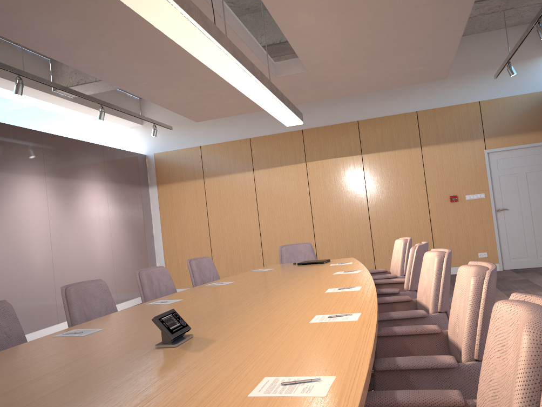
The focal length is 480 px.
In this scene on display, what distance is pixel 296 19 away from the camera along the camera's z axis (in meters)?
4.41

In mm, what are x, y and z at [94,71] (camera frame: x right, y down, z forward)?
(-1906, -1424, 5179)

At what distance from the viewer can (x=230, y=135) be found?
9804mm

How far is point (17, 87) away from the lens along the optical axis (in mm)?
5186

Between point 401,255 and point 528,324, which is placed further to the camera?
point 401,255

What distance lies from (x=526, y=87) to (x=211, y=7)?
21.8 ft

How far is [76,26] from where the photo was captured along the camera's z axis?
160 inches

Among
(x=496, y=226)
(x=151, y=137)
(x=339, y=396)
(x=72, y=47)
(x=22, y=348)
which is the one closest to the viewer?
(x=339, y=396)

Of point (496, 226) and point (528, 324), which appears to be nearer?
point (528, 324)

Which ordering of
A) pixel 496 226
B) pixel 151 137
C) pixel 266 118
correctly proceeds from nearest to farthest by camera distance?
pixel 496 226
pixel 266 118
pixel 151 137

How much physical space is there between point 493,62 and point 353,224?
3808 millimetres

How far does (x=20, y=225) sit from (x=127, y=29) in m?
3.77

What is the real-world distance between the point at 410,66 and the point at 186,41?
416cm

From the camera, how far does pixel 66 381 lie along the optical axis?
1.75 m

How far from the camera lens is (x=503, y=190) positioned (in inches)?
335

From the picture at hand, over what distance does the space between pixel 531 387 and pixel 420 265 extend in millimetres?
2855

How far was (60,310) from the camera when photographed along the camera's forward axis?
23.7 ft

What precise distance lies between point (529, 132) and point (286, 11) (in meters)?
6.04

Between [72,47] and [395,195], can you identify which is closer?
[72,47]

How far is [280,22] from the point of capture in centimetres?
444

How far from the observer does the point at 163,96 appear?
637cm

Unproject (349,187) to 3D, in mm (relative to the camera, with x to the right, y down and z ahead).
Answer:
(1493, -310, 9155)

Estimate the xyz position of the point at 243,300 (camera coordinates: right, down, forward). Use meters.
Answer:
(-0.19, 0.66, 3.24)
